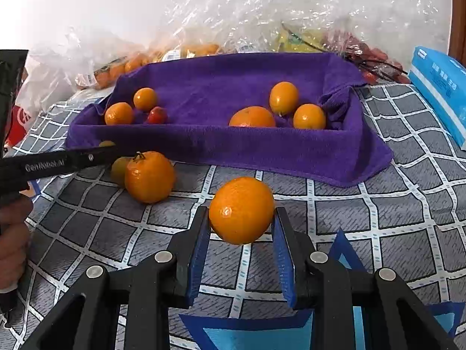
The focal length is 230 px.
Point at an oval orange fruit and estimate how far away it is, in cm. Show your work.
Pixel: (254, 115)
Opposite edges: (232, 116), (273, 116)
Size in the image = 273 − 232 = 41 px
Actual size ≈ 3.6 cm
Distance = focal length × actual size ÷ size in the image = 230 × 3.6 ÷ 41 = 20.2 cm
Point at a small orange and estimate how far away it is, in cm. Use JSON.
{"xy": [241, 208], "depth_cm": 10.7}
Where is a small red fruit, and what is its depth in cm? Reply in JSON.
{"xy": [158, 117], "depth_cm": 25.4}
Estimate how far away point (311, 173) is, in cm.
17.7
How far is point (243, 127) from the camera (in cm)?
18.5
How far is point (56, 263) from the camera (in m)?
0.130
